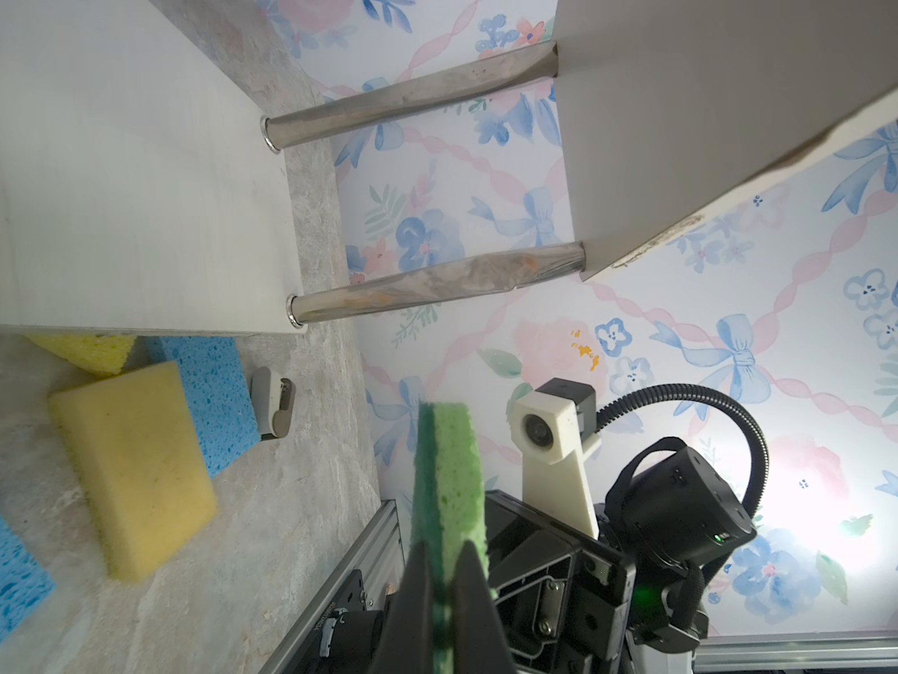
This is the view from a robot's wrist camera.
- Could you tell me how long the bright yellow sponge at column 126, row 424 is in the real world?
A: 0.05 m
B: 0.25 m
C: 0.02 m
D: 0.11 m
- D
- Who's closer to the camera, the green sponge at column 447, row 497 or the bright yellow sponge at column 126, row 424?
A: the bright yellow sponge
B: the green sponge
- B
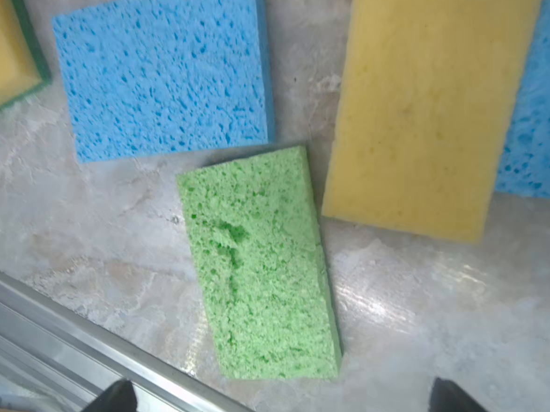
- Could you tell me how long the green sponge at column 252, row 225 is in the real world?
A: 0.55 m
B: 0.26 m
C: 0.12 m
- C
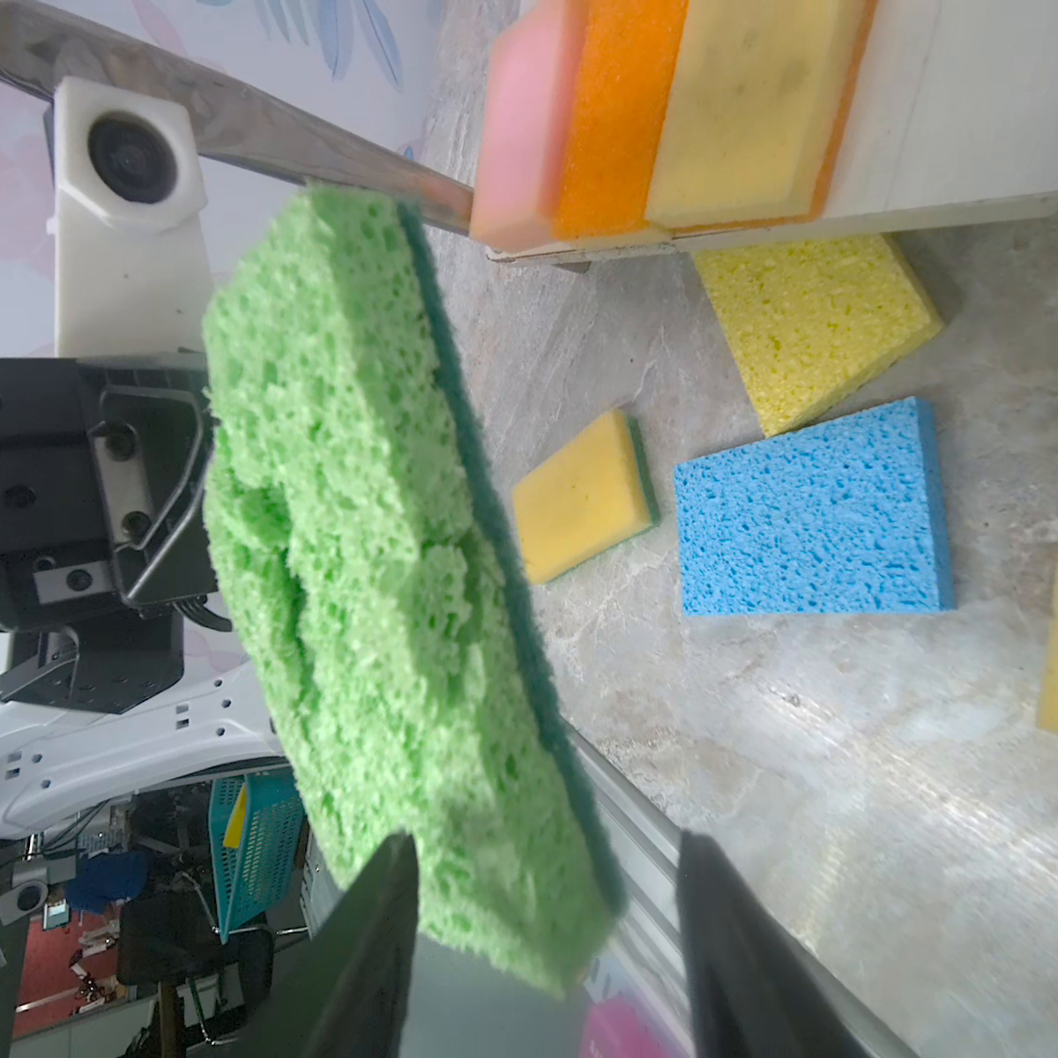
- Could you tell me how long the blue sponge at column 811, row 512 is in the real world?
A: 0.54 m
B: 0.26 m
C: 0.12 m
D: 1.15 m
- C
